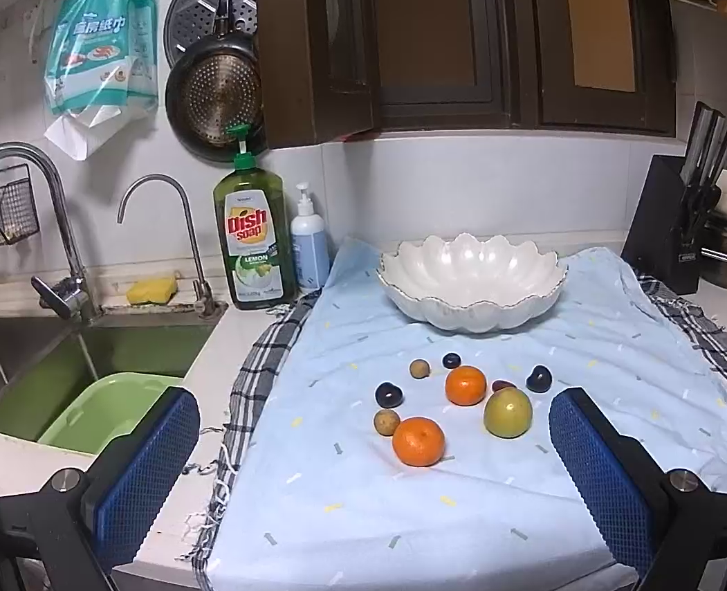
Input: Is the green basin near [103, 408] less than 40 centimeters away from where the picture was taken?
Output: no
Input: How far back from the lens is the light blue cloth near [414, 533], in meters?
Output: 0.294 meters
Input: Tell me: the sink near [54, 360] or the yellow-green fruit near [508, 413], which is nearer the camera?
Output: the yellow-green fruit
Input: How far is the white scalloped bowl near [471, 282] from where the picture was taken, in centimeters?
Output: 70.4 centimeters
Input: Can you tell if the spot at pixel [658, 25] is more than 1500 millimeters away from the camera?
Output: no
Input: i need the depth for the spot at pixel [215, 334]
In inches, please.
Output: 24.8 inches
